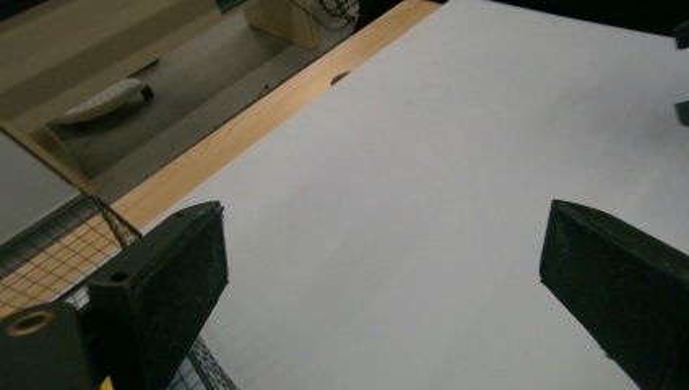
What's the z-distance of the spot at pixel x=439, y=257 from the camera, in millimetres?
The camera is 305 millimetres from the spot at pixel x=439, y=257.
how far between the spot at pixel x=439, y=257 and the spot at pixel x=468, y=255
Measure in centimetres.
~2.4 centimetres
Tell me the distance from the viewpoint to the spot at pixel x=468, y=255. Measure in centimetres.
Depth: 30.1 centimetres.
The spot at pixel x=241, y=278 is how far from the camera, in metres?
Around 0.328 metres.
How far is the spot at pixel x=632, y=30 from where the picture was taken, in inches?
Roughly 18.2 inches.
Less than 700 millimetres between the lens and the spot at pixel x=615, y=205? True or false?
true
